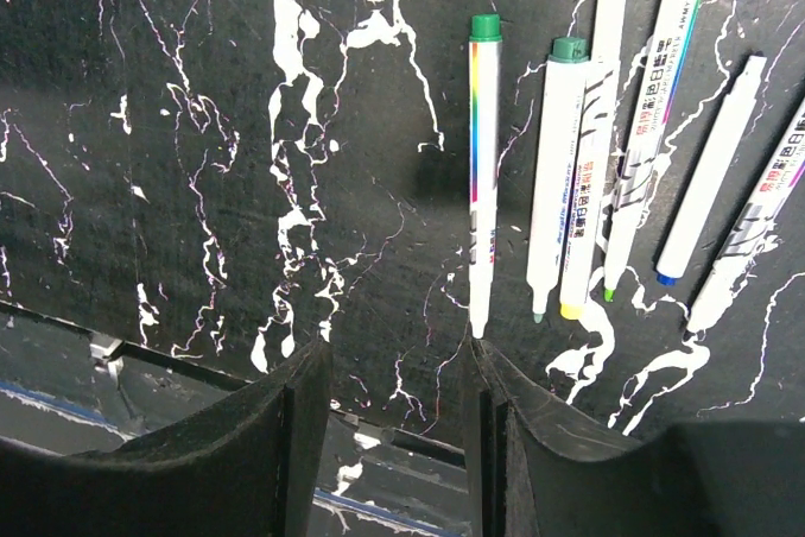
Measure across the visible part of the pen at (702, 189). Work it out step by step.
True size ≈ 8.3 cm
Edges: (662, 284), (760, 53)
Apparent size = √((760 − 662)² + (284 − 53)²) = 251 px
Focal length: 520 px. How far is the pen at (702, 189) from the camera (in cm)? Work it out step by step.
Distance from the camera = focal length × true size ÷ apparent size = 520 × 8.3 ÷ 251 = 17.2 cm
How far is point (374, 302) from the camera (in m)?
0.241
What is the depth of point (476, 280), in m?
0.216
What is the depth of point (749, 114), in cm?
16.6
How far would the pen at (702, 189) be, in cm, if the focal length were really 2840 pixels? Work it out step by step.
Distance from the camera = focal length × true size ÷ apparent size = 2840 × 8.3 ÷ 251 = 93.9 cm
